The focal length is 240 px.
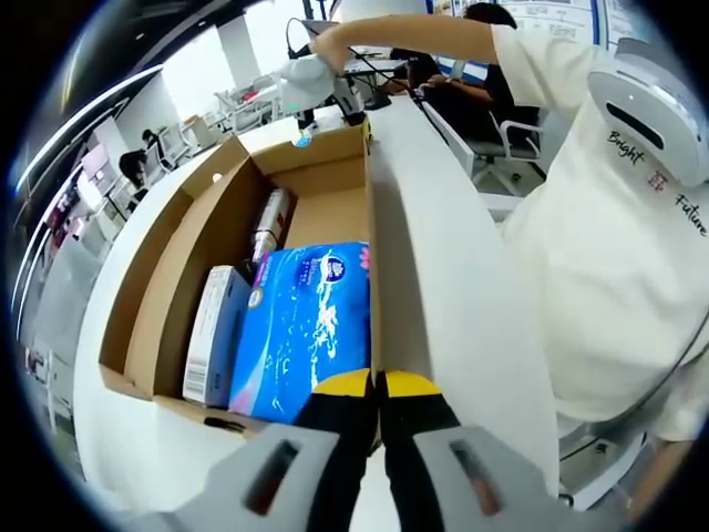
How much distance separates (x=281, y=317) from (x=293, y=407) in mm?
59

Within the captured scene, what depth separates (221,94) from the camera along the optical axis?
1.569m

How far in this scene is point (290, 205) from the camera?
0.295m

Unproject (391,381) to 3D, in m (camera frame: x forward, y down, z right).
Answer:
(0.103, 0.054, 0.011)

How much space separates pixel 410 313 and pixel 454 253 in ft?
0.264

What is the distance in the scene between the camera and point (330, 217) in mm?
276

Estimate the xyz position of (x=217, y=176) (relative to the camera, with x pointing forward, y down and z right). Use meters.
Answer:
(0.272, -0.138, -0.224)

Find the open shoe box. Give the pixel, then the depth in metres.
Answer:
(222, 259), 0.195 metres

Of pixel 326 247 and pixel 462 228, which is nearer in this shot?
pixel 326 247

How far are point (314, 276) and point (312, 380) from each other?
70mm

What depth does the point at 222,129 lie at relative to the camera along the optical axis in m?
3.048

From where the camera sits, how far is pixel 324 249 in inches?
6.84

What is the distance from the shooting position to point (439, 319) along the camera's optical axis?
193mm

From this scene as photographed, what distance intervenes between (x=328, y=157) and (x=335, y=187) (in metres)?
0.047

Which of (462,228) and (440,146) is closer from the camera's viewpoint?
(462,228)

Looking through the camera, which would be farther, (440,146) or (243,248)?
(440,146)

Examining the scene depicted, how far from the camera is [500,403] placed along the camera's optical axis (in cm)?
14.2

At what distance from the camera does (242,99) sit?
2.598 m
